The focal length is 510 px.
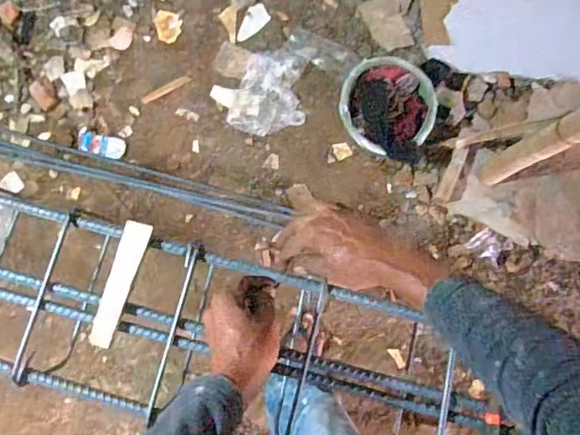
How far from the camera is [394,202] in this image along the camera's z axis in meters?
1.416

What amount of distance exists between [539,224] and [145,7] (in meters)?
1.294

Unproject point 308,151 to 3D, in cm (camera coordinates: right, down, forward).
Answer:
(5.4, -18.8, 143.8)

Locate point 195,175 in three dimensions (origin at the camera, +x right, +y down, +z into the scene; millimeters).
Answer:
(-267, -119, 1418)

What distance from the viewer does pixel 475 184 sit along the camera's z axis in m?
1.390

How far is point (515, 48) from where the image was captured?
5.361ft

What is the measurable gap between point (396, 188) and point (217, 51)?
66.2cm

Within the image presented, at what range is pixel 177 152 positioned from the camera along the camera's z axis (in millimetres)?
1428

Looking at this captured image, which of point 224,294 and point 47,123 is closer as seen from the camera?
point 224,294

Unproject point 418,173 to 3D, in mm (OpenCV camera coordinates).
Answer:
(354, -124, 1396)

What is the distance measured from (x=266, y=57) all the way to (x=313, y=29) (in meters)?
0.173

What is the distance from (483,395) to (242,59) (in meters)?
1.181

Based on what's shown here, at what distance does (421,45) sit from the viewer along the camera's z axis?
1.481 meters

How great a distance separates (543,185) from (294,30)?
2.748ft

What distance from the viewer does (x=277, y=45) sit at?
58.35 inches

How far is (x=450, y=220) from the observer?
1.392m

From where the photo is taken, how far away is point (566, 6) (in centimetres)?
157.2

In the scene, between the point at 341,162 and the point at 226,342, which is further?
the point at 341,162

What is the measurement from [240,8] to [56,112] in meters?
0.613

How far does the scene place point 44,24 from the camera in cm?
145.8
